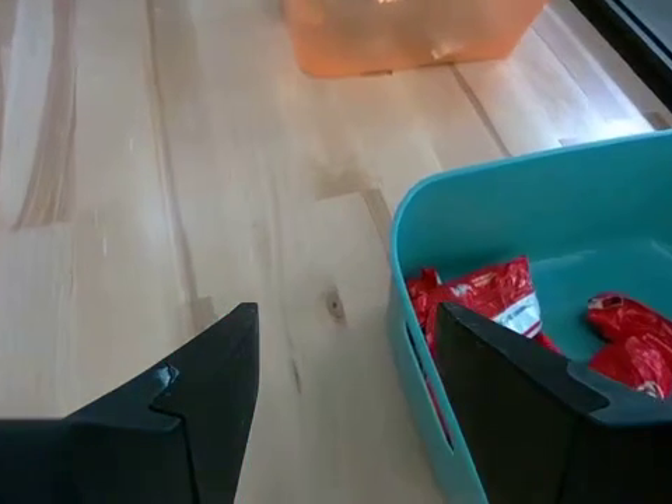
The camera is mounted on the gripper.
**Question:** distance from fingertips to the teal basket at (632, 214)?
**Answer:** 20.4 cm.

